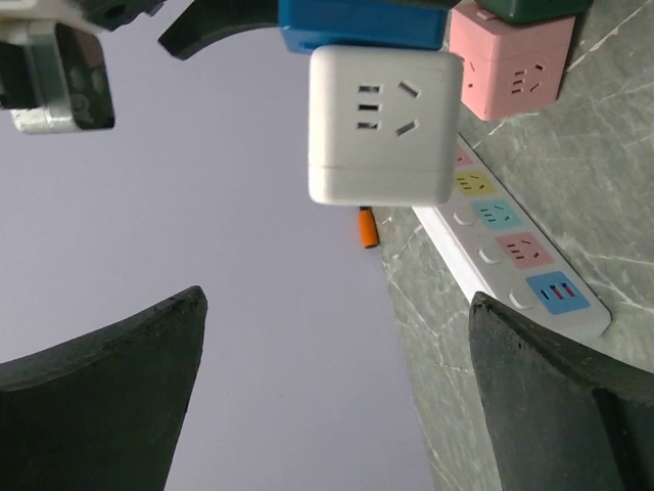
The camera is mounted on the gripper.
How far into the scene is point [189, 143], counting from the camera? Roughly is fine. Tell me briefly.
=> Maybe 735 mm.
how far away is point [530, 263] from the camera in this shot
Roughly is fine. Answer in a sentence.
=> I'd estimate 316 mm.
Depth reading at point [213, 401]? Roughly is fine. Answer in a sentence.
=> It's roughly 668 mm from the lens.
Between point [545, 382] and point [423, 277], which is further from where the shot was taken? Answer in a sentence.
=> The more distant is point [423, 277].
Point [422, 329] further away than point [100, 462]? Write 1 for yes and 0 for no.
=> 1
